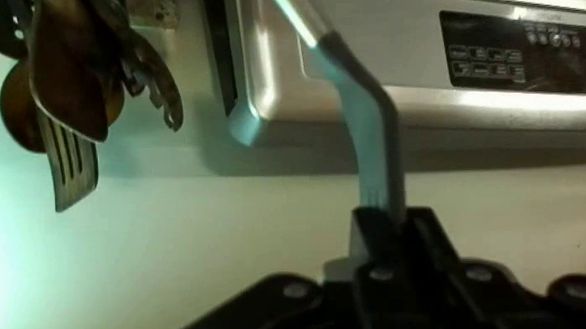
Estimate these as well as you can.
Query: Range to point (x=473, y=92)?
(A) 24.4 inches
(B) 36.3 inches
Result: A
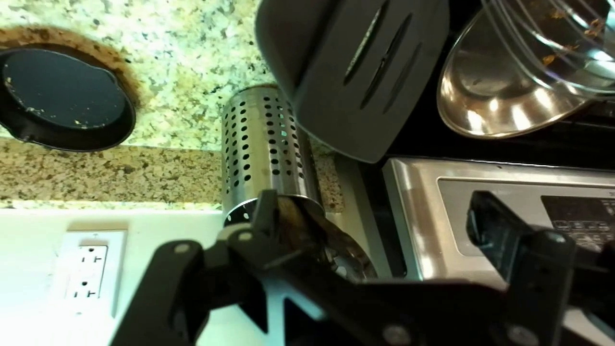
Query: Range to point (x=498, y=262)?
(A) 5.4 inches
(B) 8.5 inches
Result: A
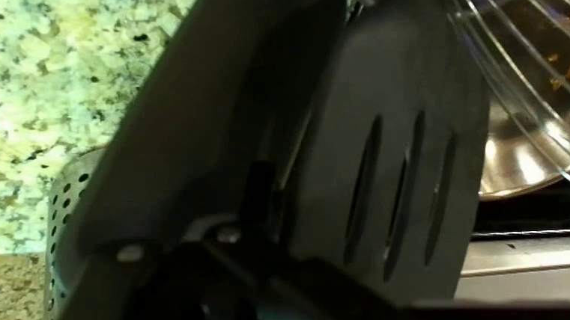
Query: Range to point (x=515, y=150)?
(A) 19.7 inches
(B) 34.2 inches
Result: A
